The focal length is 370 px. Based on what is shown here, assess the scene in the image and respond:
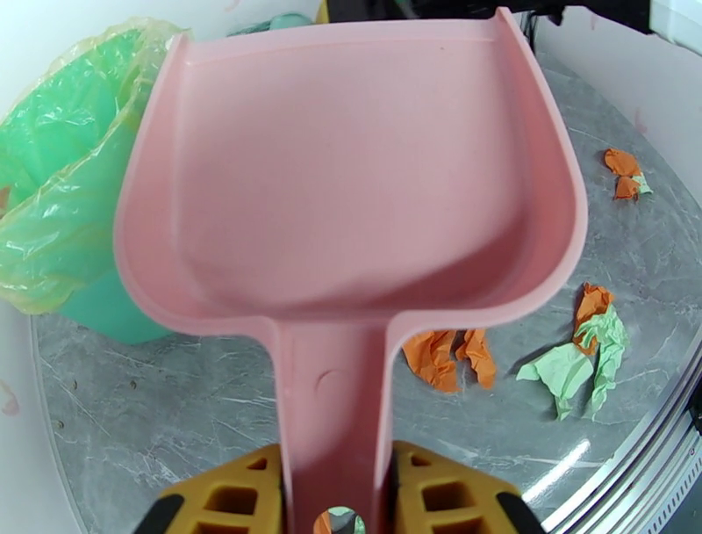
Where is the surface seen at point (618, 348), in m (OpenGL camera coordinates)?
(0.322, -0.086, -0.330)

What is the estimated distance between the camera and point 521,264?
100 millimetres

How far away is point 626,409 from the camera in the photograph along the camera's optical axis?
0.304 metres

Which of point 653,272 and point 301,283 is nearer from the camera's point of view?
point 301,283

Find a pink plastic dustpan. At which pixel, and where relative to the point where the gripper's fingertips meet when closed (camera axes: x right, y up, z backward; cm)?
[351, 176], offset (0.0, 7.9, -2.6)

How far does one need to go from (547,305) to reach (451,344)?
0.454 feet

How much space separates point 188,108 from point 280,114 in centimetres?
3.9

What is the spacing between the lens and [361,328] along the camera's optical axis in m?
0.071

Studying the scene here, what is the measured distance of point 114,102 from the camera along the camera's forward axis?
0.294m

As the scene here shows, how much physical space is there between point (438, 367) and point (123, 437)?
14.04 inches

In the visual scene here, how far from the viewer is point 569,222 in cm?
7.7

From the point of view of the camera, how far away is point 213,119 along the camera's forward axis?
123 millimetres

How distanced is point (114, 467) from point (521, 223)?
45.4 cm

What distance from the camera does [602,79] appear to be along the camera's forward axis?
55.2 cm

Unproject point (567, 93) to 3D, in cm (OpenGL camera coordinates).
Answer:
(42.3, 34.1, -52.9)

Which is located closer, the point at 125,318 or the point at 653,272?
the point at 125,318

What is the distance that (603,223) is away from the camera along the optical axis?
1.334ft

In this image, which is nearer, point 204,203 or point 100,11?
point 204,203
